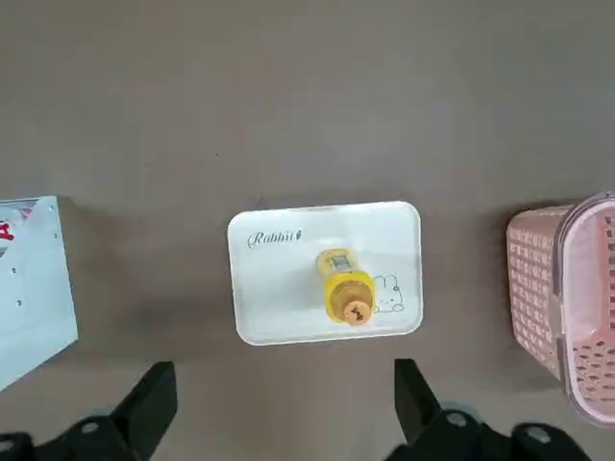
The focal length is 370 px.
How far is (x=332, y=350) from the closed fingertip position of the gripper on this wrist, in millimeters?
492

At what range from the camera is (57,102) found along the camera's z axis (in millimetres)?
568

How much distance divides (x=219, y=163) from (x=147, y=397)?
0.504 m

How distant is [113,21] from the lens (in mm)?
556

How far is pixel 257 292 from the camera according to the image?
23.96 inches

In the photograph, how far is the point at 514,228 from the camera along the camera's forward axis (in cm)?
57.5

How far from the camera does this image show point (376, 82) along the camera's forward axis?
575 mm

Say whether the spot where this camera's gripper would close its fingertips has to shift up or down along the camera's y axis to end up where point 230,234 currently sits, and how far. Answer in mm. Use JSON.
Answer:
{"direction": "up", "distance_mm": 50}

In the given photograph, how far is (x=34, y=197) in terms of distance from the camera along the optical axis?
0.585 m

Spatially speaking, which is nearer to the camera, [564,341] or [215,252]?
[564,341]

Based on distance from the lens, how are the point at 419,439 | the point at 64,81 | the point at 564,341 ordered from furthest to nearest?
the point at 64,81
the point at 564,341
the point at 419,439

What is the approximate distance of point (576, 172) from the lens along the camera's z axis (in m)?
0.597

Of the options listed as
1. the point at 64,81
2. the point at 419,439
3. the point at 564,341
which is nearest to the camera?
the point at 419,439

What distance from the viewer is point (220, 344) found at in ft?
2.028

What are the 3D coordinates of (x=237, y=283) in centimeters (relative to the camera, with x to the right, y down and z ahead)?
(-11.5, 8.4, 60.6)

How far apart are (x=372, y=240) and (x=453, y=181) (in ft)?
0.524

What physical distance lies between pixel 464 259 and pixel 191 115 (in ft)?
1.621

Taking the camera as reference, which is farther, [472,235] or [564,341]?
[472,235]

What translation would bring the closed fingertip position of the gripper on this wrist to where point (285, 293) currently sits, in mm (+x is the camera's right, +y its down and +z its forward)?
(-29, 46, 455)

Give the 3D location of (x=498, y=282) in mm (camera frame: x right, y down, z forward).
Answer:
(315, 84, 616)

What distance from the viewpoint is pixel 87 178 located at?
58.3 centimetres

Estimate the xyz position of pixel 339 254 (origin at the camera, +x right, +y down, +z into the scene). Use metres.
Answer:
(0.047, 0.034, 0.560)

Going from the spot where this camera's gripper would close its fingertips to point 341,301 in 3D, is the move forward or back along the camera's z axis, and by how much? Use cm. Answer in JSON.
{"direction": "forward", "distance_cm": 25.4}

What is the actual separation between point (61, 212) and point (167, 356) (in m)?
0.289

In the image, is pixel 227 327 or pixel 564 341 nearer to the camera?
pixel 564 341

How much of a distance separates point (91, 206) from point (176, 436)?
0.413 m

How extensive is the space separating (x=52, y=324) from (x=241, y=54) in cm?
49.9
